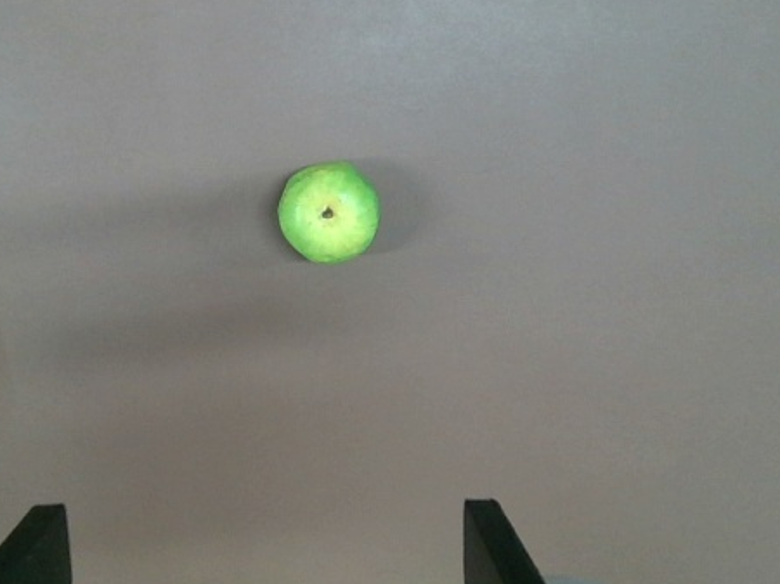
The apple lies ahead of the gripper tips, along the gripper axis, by 0.334 m.
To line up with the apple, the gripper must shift right.
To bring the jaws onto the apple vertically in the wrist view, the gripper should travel 0.062 m up.
